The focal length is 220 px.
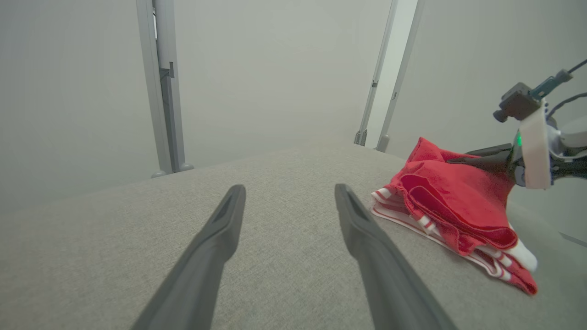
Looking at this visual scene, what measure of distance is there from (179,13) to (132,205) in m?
0.458

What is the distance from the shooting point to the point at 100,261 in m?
0.164

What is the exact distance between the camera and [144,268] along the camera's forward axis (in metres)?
0.163

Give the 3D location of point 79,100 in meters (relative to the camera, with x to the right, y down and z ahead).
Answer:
(-0.404, -0.141, 0.406)

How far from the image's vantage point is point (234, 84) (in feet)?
2.066

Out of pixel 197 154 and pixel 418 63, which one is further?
pixel 418 63

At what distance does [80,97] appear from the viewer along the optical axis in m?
0.406

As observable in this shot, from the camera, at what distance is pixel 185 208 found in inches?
9.31

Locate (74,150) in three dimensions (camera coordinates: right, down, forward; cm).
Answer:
(-43.2, -4.9, 42.8)

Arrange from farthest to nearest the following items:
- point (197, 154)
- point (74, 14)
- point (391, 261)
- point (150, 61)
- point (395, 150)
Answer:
point (395, 150)
point (197, 154)
point (150, 61)
point (74, 14)
point (391, 261)

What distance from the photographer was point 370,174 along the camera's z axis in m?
0.380

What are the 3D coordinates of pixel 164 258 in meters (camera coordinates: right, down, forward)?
(-0.101, 0.066, 0.174)

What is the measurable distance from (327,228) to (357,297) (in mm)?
77

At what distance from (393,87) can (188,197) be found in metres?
1.115

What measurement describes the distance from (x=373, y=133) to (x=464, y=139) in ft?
1.401

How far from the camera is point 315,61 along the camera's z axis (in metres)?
0.802

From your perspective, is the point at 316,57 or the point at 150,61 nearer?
the point at 150,61

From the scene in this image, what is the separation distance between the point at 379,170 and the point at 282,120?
48.1cm

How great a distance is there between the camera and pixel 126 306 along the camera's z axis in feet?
0.451

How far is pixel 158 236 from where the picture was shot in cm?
19.6

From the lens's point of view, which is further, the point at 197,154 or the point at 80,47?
the point at 197,154

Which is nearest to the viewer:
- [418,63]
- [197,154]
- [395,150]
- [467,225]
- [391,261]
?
[391,261]

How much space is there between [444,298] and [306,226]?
0.130m
